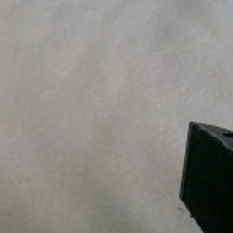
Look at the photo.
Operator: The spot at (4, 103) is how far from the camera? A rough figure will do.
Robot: 17 cm.
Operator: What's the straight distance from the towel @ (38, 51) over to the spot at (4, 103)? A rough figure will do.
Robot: 4 cm.
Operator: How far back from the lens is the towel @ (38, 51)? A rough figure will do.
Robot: 20 cm.
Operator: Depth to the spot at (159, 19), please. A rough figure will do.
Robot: 22 cm.
